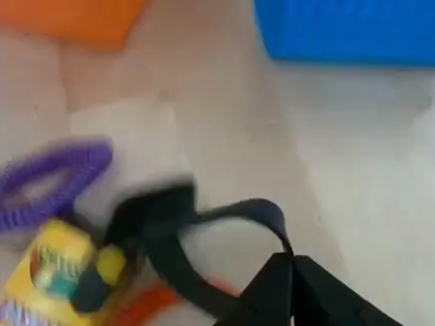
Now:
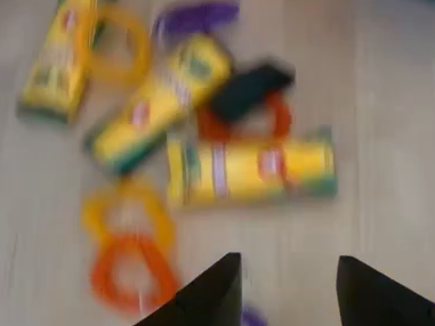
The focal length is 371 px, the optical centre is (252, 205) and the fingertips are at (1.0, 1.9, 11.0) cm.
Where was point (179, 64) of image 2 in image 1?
[33, 282]
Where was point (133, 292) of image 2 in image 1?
out of view
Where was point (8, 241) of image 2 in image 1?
out of view
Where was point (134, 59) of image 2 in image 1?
out of view
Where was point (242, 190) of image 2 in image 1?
out of view
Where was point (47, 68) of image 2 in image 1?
out of view
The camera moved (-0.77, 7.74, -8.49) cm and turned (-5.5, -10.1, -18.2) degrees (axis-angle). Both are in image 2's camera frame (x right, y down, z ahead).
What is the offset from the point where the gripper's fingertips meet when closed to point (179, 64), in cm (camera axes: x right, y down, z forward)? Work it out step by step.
In image 1: (33, 282)
Lens distortion: small
Corrected for the turn = (33, 282) rotated by (5.5, 10.1, 18.2) degrees = (108, 185)
Shift in y = 185 − 64 = 121 px
Pixels from centre = 185 − 205 = -20 px
Depth = (focal length × move down − pixels from centre × move ahead) / shift = (371 × 7.74 − (-20) × (-8.49)) / 121 = (2871.54 − 169.8) / 121 = 2701.74 / 121 = 22.3 cm
Right of the camera = (x − centre x) × depth / focal length = (179 − 252) × 22.3 / 371 = -4.4 cm
Down from the camera = (y − centre y) × depth / focal length = (64 − 205) × 22.3 / 371 = -8.5 cm
Offset = (right, down, depth) − fingertips = (-4.4, -8.5, 22.3) − (1.0, 1.9, 11.0) = (-5.4, -10.4, 11.3) cm
Between the fingers? no
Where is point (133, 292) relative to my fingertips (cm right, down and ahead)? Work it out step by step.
In image 1: out of view, so can't triangulate
Depth ≈ 20.9 cm
Right of the camera = (x − centre x) × depth / focal length = (133 − 252) × 20.9 / 371 = -6.7 cm
Down from the camera = (y − centre y) × depth / focal length = (292 − 205) × 20.9 / 371 = 4.9 cm
Offset = (right, down, depth) − fingertips = (-6.7, 4.9, 20.9) − (1.0, 1.9, 11.0) = (-7.7, 3.0, 9.9) cm
Between the fingers? no
